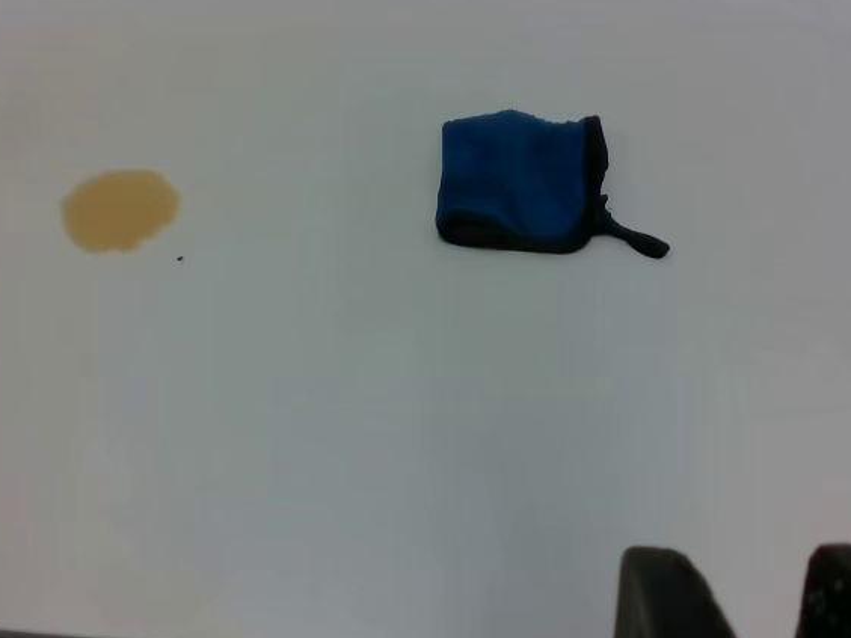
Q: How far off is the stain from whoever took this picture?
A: 0.619 m
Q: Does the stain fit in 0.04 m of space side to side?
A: No
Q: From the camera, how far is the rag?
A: 0.614 m
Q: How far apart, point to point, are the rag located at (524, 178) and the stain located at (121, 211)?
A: 0.271 m
